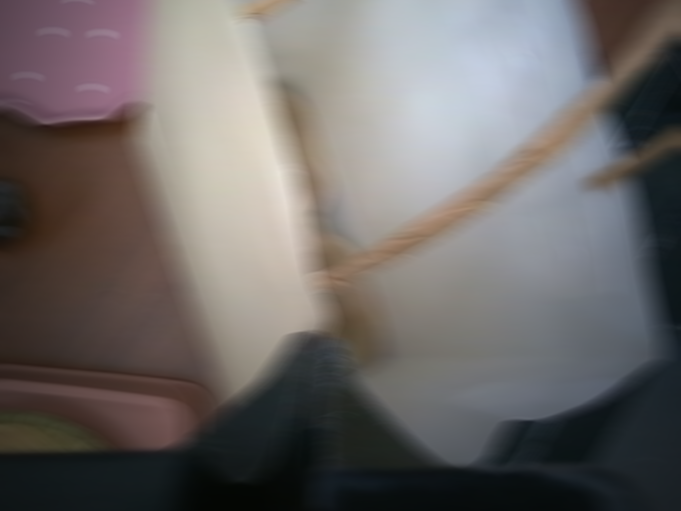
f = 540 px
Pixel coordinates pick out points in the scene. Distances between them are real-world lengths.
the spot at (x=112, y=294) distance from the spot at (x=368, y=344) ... 7.8 inches
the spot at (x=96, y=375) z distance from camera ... 15.8 inches
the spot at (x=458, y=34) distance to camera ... 9.4 inches
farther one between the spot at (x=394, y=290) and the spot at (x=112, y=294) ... The spot at (x=112, y=294)
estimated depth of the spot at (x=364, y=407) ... 3.6 inches
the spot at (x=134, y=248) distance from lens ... 16.3 inches
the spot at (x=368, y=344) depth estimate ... 14.9 inches
